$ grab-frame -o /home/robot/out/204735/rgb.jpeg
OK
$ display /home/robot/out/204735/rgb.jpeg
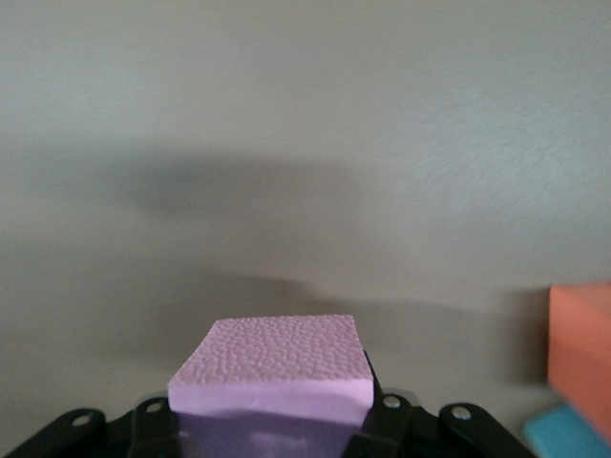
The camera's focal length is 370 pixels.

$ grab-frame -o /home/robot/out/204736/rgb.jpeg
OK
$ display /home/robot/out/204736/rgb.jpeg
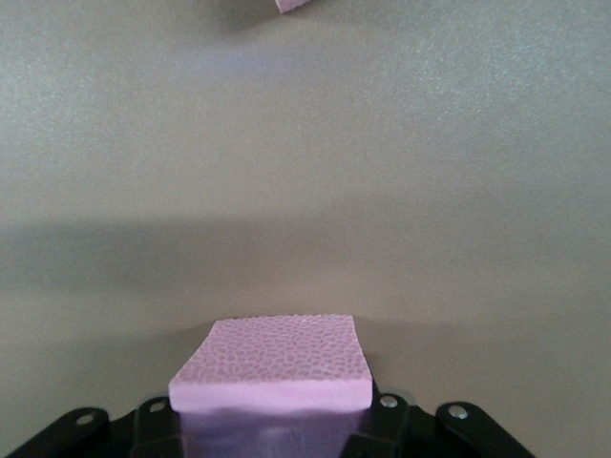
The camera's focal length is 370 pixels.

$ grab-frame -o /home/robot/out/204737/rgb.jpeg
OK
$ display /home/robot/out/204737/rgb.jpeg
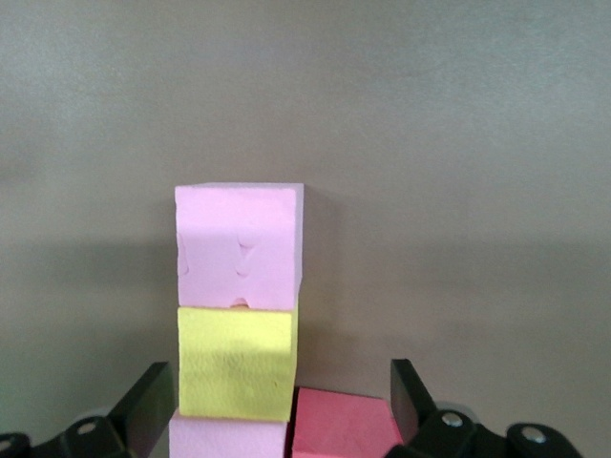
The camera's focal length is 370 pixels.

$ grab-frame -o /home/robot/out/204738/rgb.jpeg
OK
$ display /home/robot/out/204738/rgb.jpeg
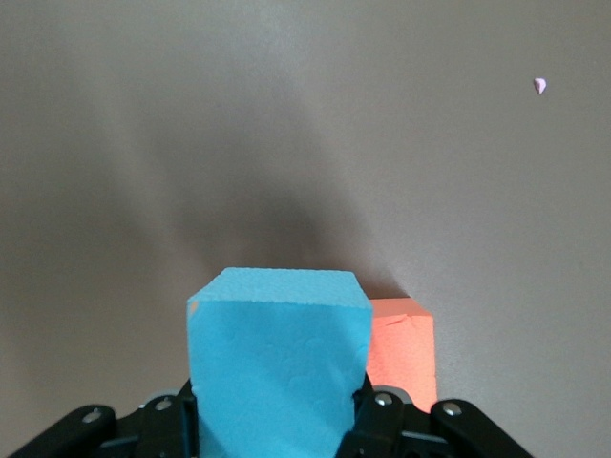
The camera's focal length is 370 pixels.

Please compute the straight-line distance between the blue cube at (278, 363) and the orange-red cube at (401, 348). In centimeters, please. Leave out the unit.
11
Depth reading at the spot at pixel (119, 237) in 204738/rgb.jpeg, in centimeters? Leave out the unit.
28
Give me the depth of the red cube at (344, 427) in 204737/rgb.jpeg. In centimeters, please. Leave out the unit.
22
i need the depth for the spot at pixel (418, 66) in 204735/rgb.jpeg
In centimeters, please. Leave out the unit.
19
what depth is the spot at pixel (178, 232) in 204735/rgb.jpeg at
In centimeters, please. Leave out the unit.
22
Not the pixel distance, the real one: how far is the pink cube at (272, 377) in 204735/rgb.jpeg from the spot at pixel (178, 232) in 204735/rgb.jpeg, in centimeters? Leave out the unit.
13
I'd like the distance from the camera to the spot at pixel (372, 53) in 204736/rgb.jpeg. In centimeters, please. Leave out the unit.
14
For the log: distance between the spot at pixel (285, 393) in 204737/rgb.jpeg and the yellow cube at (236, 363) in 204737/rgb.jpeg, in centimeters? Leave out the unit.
3
